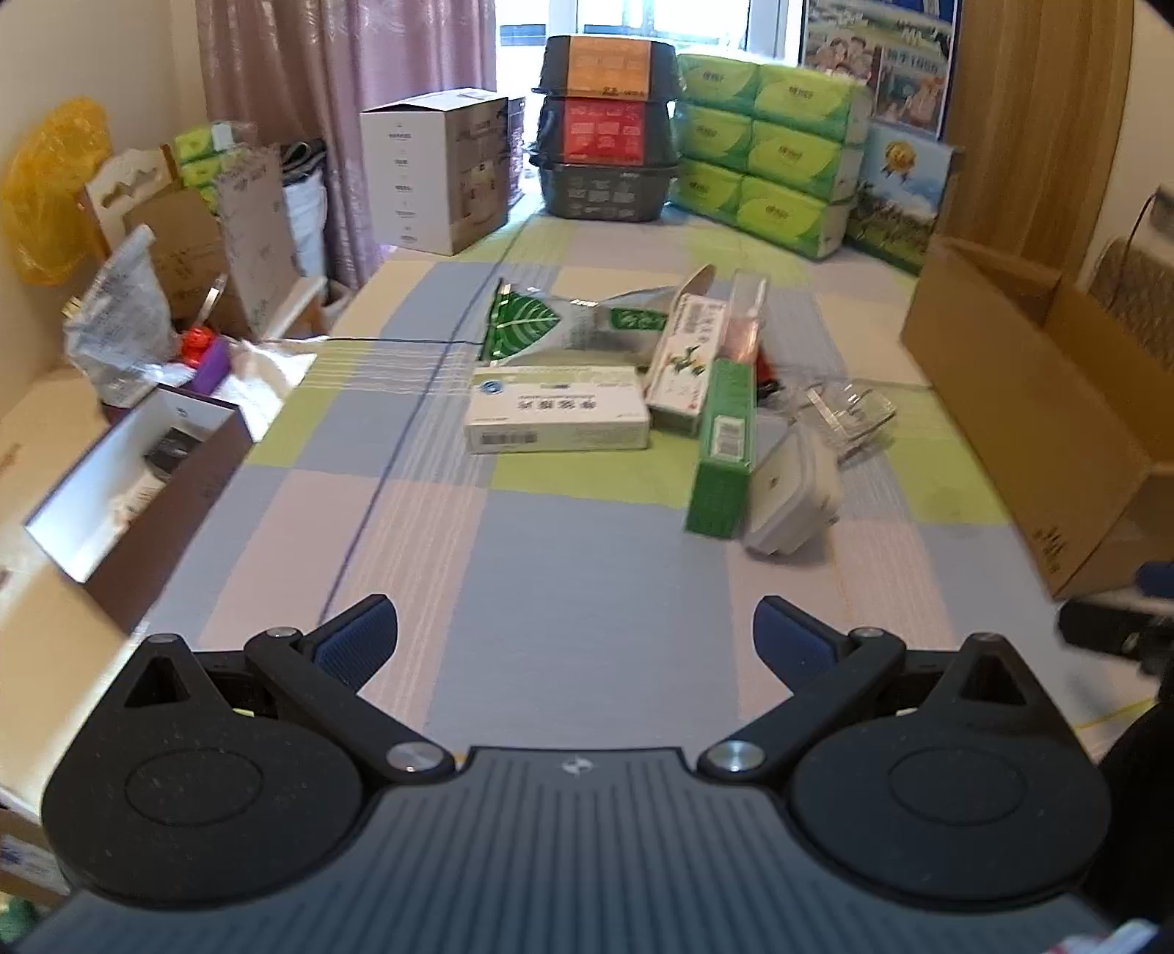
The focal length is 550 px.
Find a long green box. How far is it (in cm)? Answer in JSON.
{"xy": [719, 498], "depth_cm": 29.7}
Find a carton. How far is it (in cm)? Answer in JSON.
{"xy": [1021, 362], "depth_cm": 30.8}
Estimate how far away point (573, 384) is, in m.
0.39
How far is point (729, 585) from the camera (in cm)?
29.3
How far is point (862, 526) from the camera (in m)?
0.33
